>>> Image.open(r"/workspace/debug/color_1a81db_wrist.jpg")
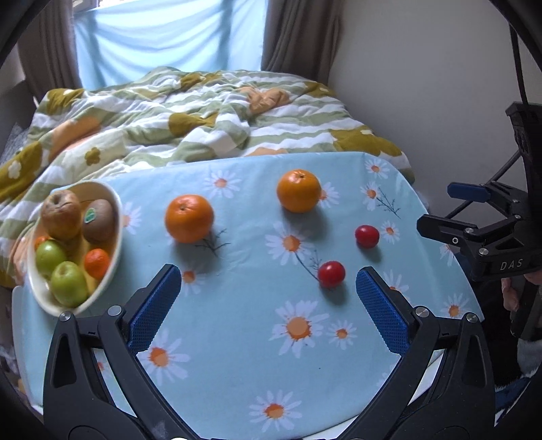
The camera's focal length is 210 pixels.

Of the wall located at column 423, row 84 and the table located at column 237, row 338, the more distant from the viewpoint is the wall.
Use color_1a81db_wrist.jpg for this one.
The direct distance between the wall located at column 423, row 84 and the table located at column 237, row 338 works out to 95.5 centimetres.
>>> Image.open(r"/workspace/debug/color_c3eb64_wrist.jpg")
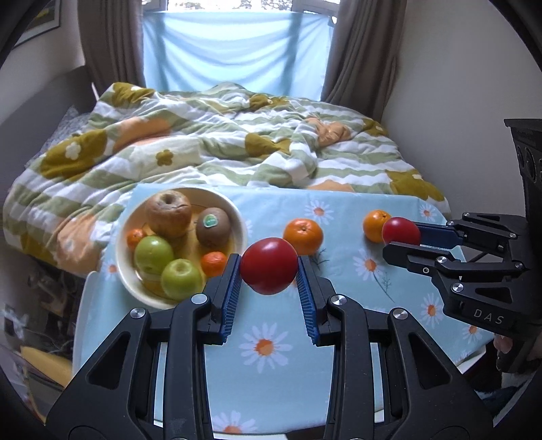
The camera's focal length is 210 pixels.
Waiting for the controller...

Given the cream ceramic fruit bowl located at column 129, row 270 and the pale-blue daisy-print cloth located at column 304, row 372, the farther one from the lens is the cream ceramic fruit bowl.
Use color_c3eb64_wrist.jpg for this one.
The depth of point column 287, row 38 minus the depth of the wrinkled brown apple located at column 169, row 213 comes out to 80.8 centimetres.
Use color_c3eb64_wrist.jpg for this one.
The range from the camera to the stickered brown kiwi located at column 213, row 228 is 27.3 centimetres.
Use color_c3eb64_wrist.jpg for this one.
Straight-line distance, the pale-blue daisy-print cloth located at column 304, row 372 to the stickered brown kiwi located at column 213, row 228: 22.6 centimetres.
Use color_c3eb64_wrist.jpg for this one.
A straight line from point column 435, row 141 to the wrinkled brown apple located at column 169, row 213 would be 114.5 centimetres long.
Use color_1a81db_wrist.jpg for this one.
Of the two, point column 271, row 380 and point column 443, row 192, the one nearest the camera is point column 271, row 380.
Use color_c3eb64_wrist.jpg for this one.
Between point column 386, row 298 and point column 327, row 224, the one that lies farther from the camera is point column 327, row 224.
